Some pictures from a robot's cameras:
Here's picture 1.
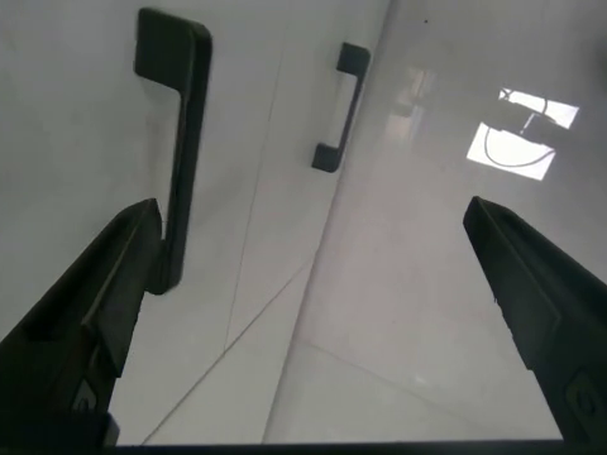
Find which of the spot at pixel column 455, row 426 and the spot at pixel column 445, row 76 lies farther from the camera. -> spot at pixel column 455, row 426
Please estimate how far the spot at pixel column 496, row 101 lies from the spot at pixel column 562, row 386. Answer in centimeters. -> 48.3
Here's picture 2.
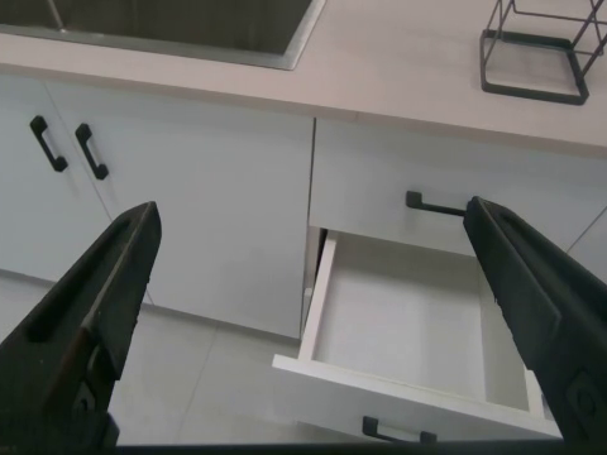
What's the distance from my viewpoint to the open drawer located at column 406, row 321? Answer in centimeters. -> 79.8
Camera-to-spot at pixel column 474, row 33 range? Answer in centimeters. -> 64.1
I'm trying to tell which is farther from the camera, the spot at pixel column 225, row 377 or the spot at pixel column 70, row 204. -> spot at pixel column 225, row 377
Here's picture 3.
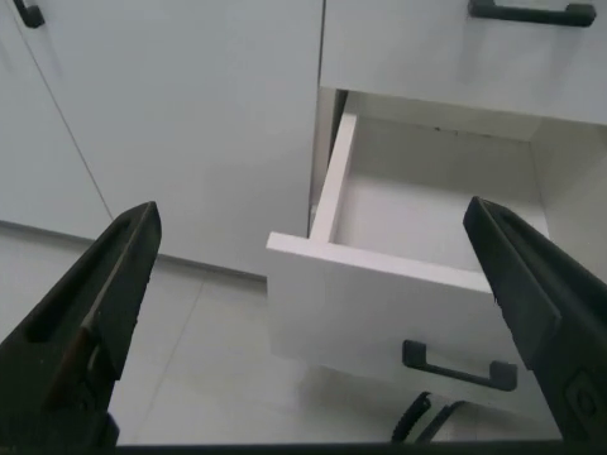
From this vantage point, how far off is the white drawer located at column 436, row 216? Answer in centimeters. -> 61.8
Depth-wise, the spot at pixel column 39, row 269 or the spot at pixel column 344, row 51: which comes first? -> spot at pixel column 344, row 51
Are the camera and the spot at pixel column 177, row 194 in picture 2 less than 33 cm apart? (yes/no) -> no
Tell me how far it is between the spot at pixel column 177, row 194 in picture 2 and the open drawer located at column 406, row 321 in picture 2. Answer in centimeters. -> 47.8
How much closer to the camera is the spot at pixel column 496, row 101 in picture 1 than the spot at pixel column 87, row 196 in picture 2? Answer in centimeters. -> 25.9
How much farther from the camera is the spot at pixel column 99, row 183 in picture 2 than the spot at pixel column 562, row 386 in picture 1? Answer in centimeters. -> 63.8
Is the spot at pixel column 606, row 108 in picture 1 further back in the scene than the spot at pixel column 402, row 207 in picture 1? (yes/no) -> no
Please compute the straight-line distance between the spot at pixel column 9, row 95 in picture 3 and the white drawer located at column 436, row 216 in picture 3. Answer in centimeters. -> 65.9
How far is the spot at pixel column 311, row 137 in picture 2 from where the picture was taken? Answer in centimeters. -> 55.6
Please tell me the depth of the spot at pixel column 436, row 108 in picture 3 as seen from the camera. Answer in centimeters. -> 72.1
